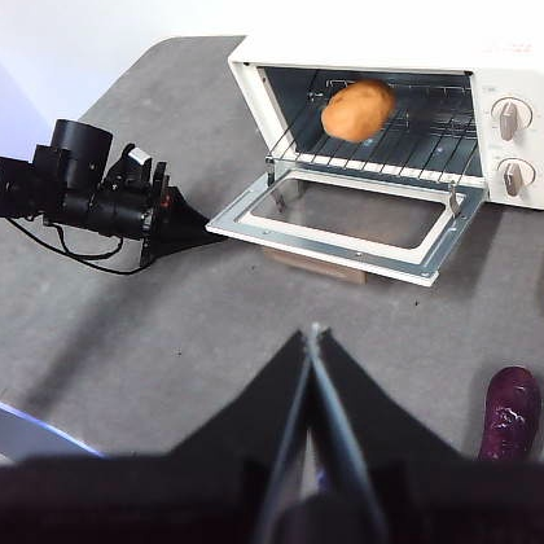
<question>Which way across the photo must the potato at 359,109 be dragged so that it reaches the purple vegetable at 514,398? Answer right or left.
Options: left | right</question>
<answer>right</answer>
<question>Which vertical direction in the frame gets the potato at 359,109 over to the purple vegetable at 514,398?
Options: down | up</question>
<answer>down</answer>
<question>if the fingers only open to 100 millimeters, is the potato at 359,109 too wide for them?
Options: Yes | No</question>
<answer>No</answer>
